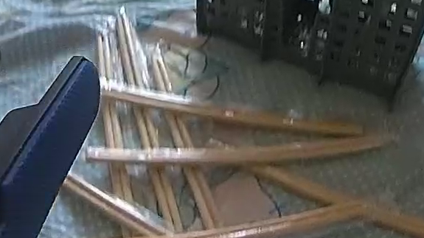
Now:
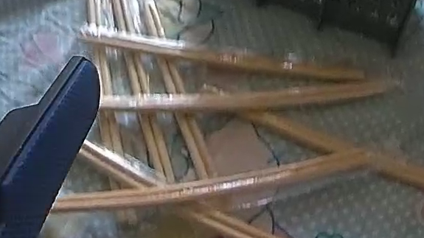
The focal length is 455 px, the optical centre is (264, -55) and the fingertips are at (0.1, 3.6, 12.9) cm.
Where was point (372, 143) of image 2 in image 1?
[368, 195]
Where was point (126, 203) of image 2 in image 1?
out of view
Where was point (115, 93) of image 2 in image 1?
[125, 147]
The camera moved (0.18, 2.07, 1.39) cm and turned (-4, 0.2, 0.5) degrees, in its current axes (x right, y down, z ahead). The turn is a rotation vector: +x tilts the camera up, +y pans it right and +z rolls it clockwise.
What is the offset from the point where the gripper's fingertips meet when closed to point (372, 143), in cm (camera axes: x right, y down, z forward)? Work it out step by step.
Same point in image 1: (368, 195)
Lens distortion: too large to triangulate
Estimated depth ≈ 24.2 cm
Right of the camera ≈ 6.3 cm
Down from the camera ≈ 11.6 cm
From the fingertips = (right, down, depth) - fingertips = (6.3, 11.6, 24.2) - (0.1, 3.6, 12.9) = (6.2, 8.0, 11.3) cm
Would the fingertips close on that exact spot? no
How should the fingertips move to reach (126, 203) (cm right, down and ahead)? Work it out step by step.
Same point in image 1: out of view, so can't triangulate
Estimated depth ≈ 19.1 cm
Right of the camera ≈ -6.9 cm
Down from the camera ≈ 12.8 cm
From the fingertips = (right, down, depth) - fingertips = (-6.9, 12.8, 19.1) - (0.1, 3.6, 12.9) = (-7.0, 9.2, 6.2) cm
Would the fingertips close on that exact spot? no
